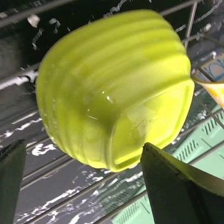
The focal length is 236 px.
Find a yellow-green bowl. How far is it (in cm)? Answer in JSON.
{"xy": [115, 86], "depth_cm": 11.2}
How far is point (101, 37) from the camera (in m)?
0.122
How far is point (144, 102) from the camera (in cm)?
11.6
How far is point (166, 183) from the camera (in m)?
0.102
